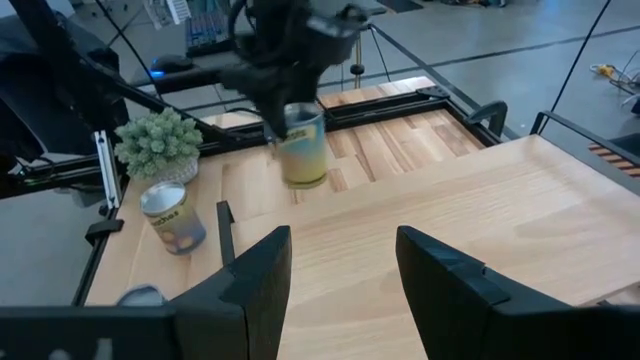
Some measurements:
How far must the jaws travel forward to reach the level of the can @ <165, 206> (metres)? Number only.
0.326
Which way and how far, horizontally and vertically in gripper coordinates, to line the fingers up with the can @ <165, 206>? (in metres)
left by 0.228 and down by 0.139
